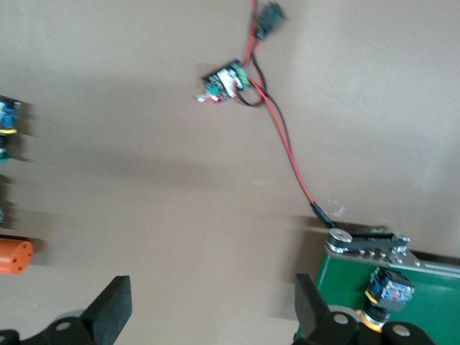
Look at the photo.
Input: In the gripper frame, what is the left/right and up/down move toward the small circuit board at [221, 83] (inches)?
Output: 0.1 to the left; 6.2 up
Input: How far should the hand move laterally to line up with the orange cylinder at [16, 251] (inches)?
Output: 11.1 to the left
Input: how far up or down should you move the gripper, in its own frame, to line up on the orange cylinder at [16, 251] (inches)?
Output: 2.3 down
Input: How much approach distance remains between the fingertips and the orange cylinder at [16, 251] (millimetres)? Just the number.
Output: 203
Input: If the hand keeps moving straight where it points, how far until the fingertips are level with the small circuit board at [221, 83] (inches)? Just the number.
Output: 7.1
